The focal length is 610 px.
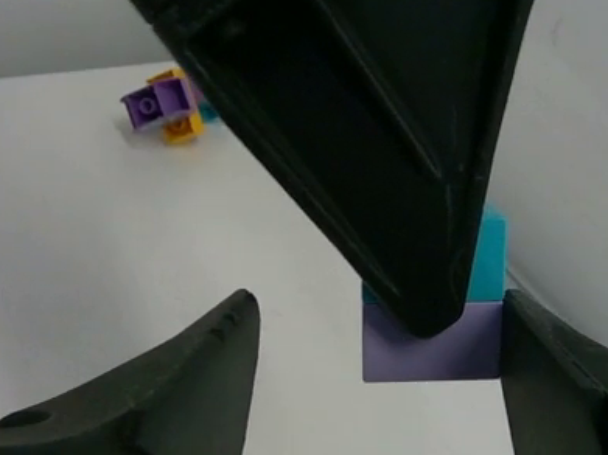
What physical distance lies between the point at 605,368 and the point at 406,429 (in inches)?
14.92

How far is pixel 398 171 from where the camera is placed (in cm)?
11.6

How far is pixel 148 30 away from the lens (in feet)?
2.47

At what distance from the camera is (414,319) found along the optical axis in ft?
0.42

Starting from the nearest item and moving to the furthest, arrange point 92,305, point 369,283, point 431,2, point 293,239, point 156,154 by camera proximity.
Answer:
point 431,2 → point 369,283 → point 92,305 → point 293,239 → point 156,154

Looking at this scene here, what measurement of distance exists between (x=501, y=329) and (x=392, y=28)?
6.9 cm

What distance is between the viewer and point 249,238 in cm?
54.6

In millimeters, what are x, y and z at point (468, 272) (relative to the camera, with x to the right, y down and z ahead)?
(34, 9, 124)

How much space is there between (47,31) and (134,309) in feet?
1.27

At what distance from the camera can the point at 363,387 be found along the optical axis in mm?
464

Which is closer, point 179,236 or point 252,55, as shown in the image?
point 252,55

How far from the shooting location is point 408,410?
457 millimetres

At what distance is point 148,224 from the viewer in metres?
0.53

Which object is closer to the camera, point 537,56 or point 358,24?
point 358,24

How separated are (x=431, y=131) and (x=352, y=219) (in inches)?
0.91

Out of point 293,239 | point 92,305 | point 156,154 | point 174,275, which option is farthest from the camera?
point 156,154

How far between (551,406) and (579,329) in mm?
550

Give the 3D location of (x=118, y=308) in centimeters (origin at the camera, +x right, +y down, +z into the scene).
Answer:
(-13.3, 5.9, 46.9)

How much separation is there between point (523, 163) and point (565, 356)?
54.5 centimetres

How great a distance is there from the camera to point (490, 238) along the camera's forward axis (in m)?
0.12

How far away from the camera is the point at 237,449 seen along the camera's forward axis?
13.2 cm

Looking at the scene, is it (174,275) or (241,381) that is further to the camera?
(174,275)

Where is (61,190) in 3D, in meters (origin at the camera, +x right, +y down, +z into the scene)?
(-0.200, -0.032, 0.539)
